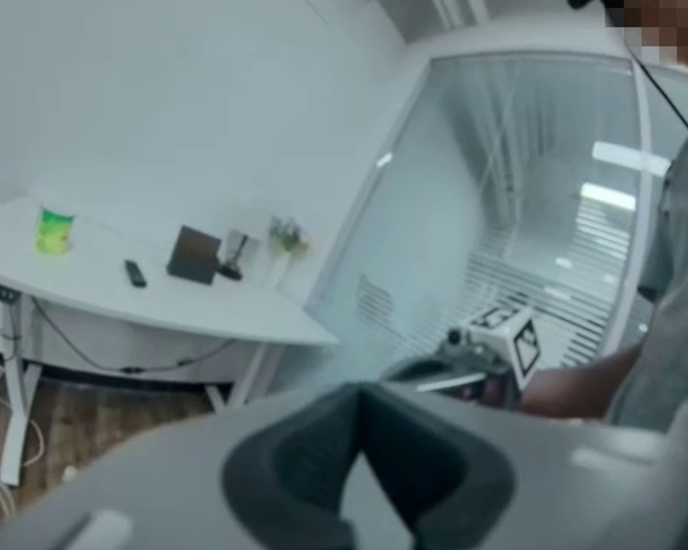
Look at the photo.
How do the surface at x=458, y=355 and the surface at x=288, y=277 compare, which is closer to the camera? surface at x=458, y=355
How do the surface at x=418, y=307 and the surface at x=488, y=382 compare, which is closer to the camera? surface at x=488, y=382
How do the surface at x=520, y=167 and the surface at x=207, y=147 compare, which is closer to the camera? surface at x=520, y=167
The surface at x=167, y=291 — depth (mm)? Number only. 602
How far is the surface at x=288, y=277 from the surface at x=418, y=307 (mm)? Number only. 716
